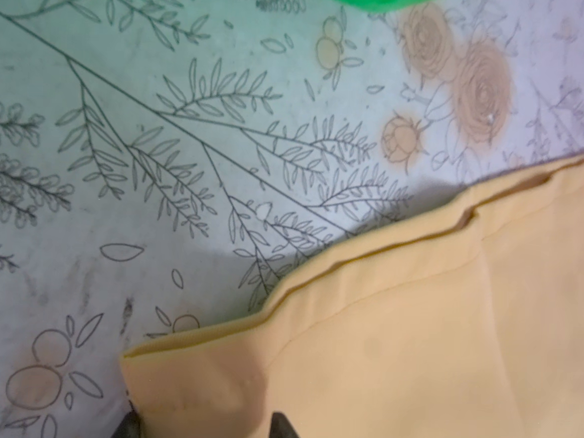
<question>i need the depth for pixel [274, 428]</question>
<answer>85 millimeters</answer>
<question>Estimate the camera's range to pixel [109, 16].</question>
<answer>81 millimeters</answer>
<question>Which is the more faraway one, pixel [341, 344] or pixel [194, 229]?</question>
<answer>Pixel [341, 344]</answer>
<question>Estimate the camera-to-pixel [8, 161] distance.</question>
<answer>67 millimeters</answer>
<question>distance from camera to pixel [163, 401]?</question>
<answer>86 millimeters</answer>
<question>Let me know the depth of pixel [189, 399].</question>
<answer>90 millimeters</answer>
